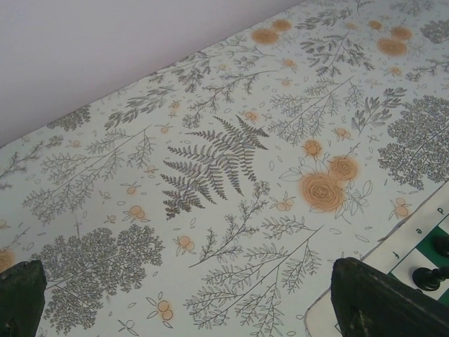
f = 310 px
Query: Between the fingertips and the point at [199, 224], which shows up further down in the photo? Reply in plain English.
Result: The fingertips are further down in the photo.
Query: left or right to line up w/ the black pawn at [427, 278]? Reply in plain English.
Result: Right, judging by the image.
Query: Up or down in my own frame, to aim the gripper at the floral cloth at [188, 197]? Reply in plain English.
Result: Move the gripper down.
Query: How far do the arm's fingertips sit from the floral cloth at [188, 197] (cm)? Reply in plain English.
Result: Around 22.6 cm to the floral cloth at [188, 197].
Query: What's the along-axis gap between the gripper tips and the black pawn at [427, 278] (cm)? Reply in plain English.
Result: Close to 12.6 cm.
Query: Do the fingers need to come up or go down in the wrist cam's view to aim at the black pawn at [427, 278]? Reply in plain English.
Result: Move the hand down.
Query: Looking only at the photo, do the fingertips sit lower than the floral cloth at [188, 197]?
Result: Yes.
